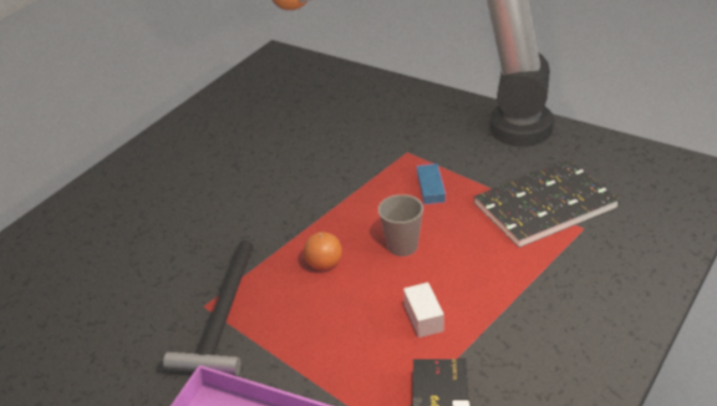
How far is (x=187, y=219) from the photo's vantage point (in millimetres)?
1515

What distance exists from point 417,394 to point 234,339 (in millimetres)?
309

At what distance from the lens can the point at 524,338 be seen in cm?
124.1

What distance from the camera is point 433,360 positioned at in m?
1.182

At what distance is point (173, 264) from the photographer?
142.3 centimetres

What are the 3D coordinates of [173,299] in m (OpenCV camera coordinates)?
(-0.302, 0.157, 1.356)

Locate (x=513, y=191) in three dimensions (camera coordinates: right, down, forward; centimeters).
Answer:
(27.3, -2.1, 148.4)

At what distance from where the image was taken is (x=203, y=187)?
1.588 metres

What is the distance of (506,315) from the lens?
1278 mm

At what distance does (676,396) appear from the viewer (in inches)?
74.42

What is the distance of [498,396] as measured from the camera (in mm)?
1162

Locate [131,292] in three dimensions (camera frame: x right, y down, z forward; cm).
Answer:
(-37.7, 14.8, 137.7)

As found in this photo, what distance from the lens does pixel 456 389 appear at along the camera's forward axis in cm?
114.0
